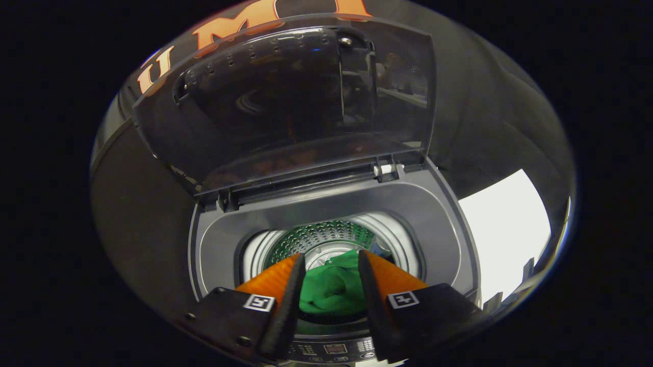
Operator: What's the distance from my viewpoint to the washer at (326, 204)? [cm]
Robot: 23.5 cm
Operator: What's the distance from my viewpoint to the spot at (381, 118)? [cm]
Robot: 16.9 cm
Operator: What's the distance from my viewpoint to the spot at (227, 251)? [cm]
Robot: 22.9 cm
